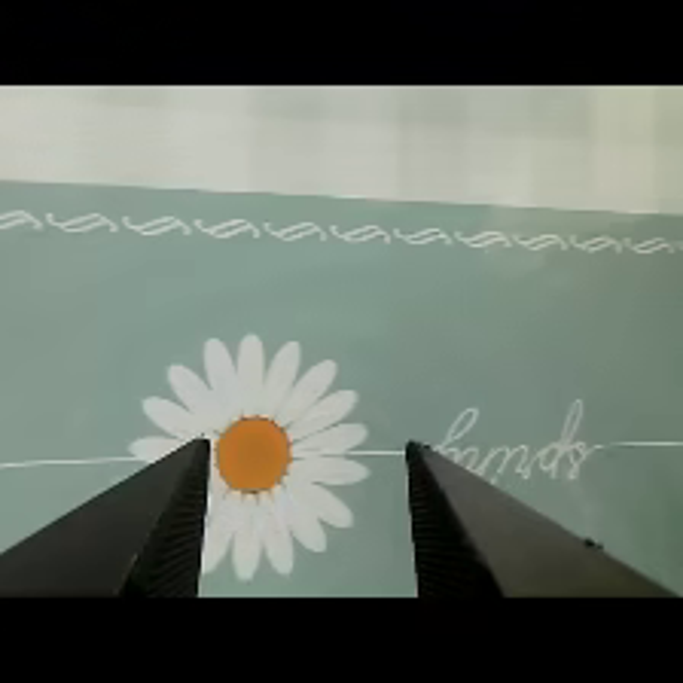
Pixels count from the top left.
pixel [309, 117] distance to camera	38 centimeters
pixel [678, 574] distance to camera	42 centimeters
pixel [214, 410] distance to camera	36 centimeters
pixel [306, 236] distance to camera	37 centimeters
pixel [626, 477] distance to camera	42 centimeters
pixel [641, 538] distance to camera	42 centimeters
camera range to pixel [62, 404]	34 centimeters
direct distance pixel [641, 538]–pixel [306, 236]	25 centimeters
